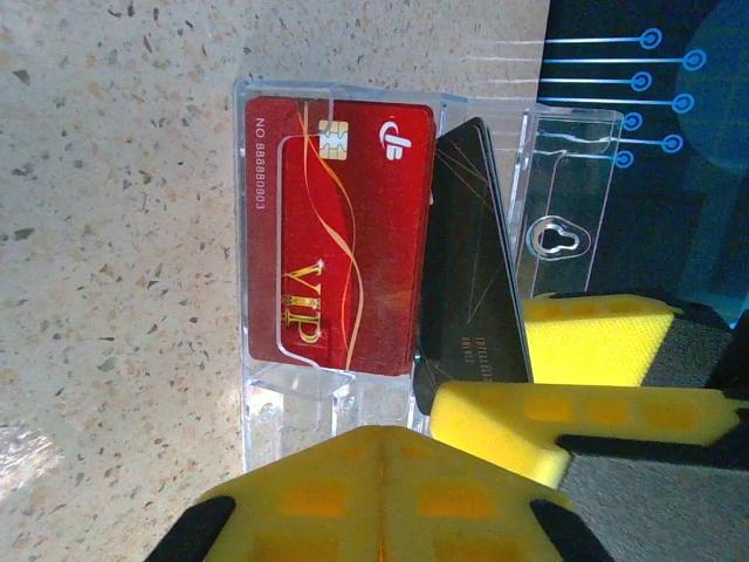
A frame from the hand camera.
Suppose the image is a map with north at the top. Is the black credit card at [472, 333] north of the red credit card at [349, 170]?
no
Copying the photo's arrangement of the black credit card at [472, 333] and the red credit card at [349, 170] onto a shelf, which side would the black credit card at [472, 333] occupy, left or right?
right
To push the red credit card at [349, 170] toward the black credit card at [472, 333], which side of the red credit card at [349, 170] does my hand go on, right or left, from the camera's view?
left
